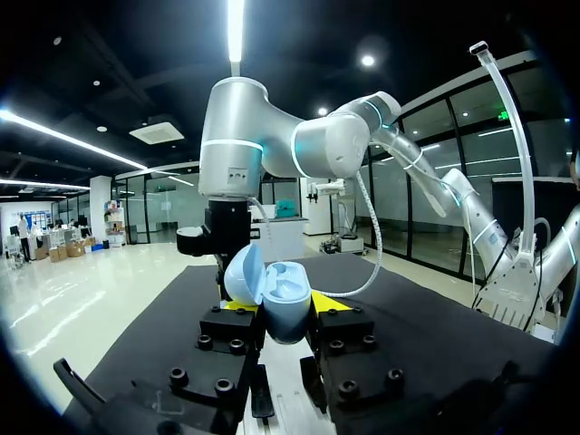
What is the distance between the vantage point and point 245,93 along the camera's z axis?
222 millimetres

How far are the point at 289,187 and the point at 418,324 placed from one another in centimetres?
485.5

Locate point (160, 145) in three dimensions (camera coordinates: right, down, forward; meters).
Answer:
(-3.248, -1.857, 3.619)

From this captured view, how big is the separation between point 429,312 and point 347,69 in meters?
2.903

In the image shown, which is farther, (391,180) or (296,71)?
(391,180)

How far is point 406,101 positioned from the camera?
247.4 centimetres

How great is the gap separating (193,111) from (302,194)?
10.651 feet

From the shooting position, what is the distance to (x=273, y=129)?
0.262m

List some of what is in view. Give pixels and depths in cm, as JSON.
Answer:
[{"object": "case", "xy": [283, 303], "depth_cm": 9.0}]

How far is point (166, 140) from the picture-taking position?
3.120 meters

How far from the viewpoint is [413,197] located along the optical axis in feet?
8.150

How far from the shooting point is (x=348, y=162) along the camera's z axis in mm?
274

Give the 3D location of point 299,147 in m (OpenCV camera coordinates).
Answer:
(0.010, -0.113, 0.278)

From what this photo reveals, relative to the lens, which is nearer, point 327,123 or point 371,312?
point 327,123

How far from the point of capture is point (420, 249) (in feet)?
7.700

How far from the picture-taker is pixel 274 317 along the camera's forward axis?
92 millimetres

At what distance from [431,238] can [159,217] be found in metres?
6.222

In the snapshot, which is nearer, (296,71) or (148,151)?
(296,71)
